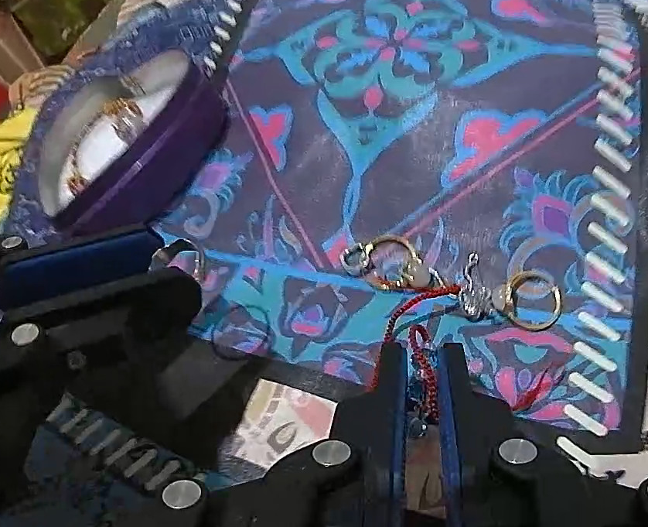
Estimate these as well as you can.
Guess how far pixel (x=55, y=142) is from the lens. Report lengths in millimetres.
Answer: 225 millimetres
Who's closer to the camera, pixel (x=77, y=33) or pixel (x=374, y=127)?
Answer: Pixel (x=374, y=127)
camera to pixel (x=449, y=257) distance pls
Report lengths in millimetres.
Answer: 151 millimetres
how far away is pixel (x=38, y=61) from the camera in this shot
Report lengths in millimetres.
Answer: 1514 millimetres
